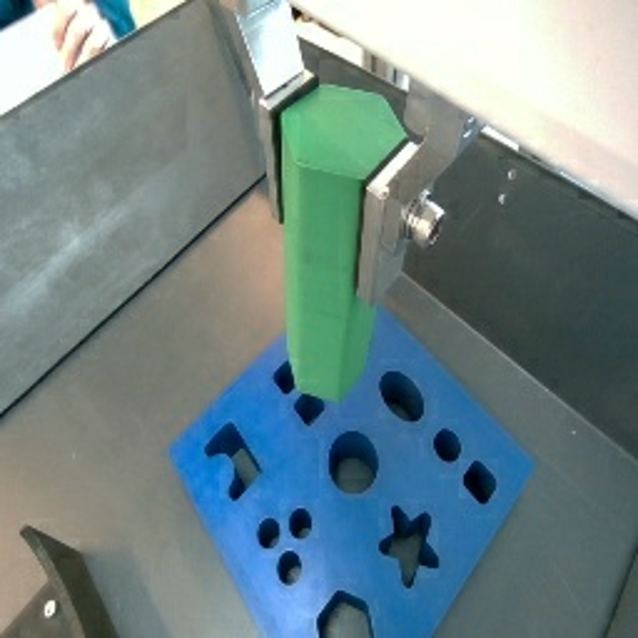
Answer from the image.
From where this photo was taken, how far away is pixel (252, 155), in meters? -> 0.579 meters.
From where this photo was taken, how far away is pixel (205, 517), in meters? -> 0.325 meters.
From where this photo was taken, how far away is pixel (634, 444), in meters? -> 0.363 meters.
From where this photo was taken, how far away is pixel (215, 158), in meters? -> 0.551 meters.
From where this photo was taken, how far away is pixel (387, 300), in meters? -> 0.471 meters.
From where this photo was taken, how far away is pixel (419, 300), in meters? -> 0.468 meters.
